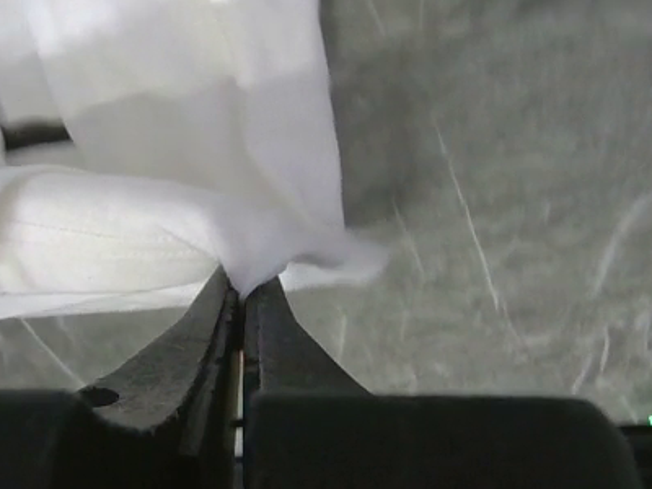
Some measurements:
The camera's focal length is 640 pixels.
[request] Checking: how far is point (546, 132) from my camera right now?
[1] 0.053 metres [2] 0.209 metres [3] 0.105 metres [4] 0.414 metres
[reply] [2] 0.209 metres
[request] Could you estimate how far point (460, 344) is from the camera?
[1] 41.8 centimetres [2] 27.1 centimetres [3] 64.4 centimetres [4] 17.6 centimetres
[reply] [2] 27.1 centimetres
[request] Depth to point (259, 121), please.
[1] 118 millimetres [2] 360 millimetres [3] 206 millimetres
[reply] [3] 206 millimetres
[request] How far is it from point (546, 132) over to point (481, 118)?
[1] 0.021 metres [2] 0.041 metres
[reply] [1] 0.021 metres
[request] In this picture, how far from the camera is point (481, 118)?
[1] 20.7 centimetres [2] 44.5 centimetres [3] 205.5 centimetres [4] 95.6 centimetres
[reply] [1] 20.7 centimetres
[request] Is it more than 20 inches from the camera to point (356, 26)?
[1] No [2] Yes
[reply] [1] No
